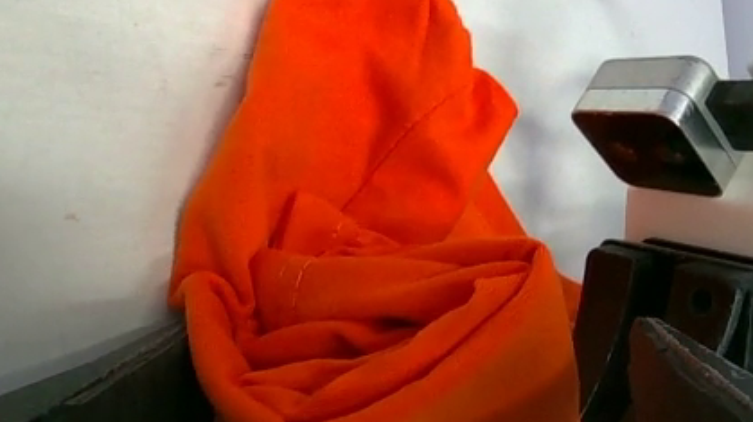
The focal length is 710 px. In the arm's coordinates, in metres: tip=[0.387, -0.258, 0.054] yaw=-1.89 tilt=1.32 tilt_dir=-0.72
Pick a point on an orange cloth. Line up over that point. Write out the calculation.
Orange cloth: at (365, 290)
Spot straight below the gripper: (282, 336)
Offset right in the picture: about -0.015 m (as if seen from straight overhead; perspective puts the point's pixel right of the landing spot)
Offset up in the picture: about 0.007 m
Picture right, in the arm's axes = (cos(yaw), sin(yaw)) = (cos(-1.89), sin(-1.89)) = (-0.314, -0.949)
Picture up, in the arm's axes = (-sin(yaw), cos(yaw)) = (0.949, -0.314)
Move = offset right * picture right + offset up * picture up = -0.015 * (-0.314, -0.949) + 0.007 * (0.949, -0.314) = (0.011, 0.012) m
New position = tip + move = (0.387, -0.258) + (0.011, 0.012) = (0.398, -0.246) m
Length of the move = sqrt(0.011^2 + 0.012^2) = 0.016 m
Already lined up (within 0.02 m)? 0.016 < 0.02, so yes
